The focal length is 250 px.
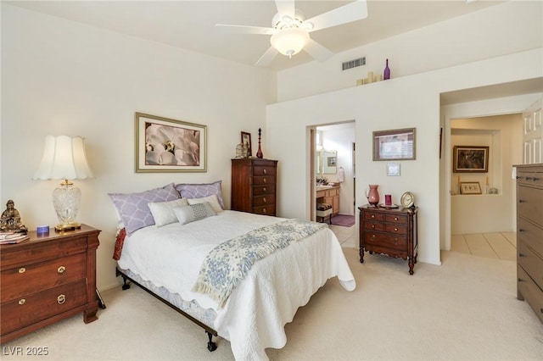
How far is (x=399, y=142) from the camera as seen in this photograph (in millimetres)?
3568

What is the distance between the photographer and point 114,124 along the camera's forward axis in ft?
9.58

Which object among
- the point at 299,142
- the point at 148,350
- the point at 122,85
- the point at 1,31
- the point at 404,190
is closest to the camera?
the point at 148,350

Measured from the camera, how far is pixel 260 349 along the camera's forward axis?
1548mm

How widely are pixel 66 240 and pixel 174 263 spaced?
959 mm

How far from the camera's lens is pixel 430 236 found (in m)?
3.41

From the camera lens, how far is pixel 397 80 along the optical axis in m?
3.55

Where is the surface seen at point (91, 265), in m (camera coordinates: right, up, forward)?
(-1.63, -0.77, 2.22)

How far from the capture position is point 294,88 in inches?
196

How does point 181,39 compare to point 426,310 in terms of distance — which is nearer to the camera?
point 426,310

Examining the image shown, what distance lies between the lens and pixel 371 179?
152 inches

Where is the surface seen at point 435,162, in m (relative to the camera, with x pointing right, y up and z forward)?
(2.21, 0.25, 3.30)

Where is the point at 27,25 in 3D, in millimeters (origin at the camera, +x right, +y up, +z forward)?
(-2381, 1512, 2395)

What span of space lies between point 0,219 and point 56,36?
1897mm

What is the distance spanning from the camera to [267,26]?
128 inches

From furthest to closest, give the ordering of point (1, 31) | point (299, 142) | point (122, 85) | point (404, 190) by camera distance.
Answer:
1. point (299, 142)
2. point (404, 190)
3. point (122, 85)
4. point (1, 31)

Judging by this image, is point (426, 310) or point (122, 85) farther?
point (122, 85)

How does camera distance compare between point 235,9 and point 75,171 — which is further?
point 235,9

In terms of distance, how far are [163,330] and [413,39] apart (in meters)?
4.88

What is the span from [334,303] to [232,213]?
64.8 inches

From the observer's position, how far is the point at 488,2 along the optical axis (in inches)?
121

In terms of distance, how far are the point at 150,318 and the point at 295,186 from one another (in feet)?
10.3

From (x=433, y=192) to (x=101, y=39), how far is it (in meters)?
4.59
